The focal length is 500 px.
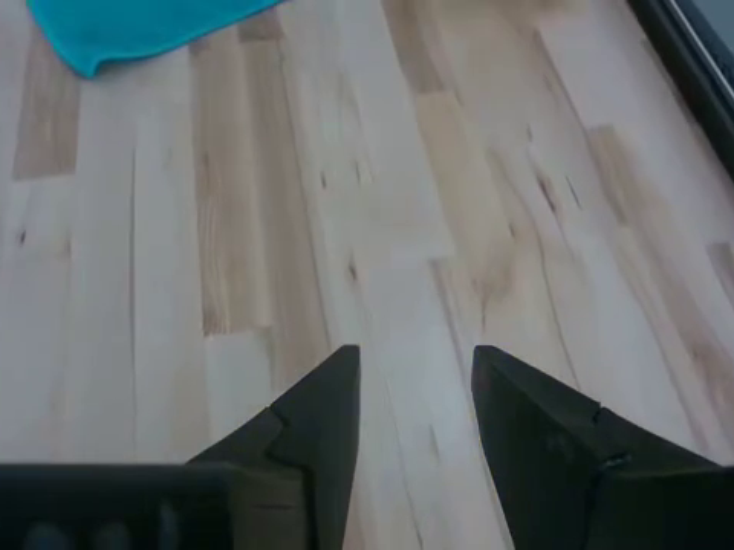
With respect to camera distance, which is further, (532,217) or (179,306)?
(532,217)

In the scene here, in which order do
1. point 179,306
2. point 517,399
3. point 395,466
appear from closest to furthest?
point 517,399 → point 395,466 → point 179,306

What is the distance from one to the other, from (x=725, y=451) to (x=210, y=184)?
38.2cm

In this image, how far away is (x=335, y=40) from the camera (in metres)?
0.431

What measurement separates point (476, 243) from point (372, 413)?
0.138 meters

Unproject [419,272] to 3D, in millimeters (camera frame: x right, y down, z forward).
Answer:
(36, -2, 340)

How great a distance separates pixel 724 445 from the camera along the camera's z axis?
29.5 centimetres

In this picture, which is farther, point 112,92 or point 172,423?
point 112,92

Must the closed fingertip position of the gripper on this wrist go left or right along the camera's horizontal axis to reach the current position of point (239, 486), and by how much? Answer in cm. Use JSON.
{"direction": "left", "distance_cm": 2.1}

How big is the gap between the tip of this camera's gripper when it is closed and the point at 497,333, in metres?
0.227

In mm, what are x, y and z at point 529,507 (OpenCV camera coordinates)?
(26, 37, 77)

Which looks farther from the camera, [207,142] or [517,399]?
[207,142]

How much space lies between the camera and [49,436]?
0.955ft

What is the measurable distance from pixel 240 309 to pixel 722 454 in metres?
0.311

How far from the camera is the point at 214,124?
15.36 inches

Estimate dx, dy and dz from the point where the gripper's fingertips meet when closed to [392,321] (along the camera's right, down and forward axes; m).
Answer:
(0.005, 0.011, 0.216)

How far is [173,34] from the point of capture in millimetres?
427

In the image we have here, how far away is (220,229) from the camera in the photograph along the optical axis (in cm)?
35.1

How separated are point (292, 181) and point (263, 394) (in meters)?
0.158

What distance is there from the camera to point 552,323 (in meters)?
0.326

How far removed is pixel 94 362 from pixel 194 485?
320 mm

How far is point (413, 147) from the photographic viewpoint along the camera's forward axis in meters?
0.384

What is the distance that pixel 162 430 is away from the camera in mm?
294

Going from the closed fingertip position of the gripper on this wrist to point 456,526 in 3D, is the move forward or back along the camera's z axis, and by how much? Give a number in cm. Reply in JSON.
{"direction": "forward", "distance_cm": 16.6}

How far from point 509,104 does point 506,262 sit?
0.144m

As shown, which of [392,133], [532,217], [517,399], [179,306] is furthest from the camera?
[392,133]

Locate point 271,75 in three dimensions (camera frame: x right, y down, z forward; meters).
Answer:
(-0.079, -0.166, 0.413)
